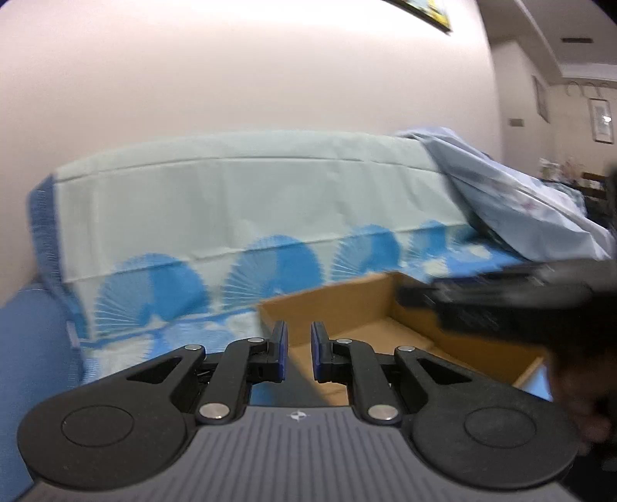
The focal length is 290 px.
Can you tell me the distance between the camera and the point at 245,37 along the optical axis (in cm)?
70.8

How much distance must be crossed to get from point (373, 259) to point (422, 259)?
233 mm

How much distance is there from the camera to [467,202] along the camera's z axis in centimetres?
106.8

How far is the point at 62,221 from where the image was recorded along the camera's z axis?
0.459 meters

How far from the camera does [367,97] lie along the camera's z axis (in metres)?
0.968

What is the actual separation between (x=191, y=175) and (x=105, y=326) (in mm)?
387

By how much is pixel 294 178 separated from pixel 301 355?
17.47 inches

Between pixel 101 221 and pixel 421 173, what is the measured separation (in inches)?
39.44

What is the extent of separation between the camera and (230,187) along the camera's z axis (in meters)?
0.639

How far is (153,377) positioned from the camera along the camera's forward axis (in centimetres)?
7.6

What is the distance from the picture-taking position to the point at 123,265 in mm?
523

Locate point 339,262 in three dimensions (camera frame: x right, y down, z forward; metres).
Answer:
(0.107, 0.014, 0.790)

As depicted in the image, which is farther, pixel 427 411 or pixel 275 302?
pixel 275 302

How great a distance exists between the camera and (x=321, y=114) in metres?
0.892

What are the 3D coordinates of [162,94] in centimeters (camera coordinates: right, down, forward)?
(-38.8, -45.9, 64.1)

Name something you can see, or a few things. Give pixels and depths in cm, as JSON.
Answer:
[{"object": "grey-blue sheet", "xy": [513, 201], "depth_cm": 85.0}]

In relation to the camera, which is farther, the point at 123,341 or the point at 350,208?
the point at 350,208

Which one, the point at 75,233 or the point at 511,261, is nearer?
the point at 75,233
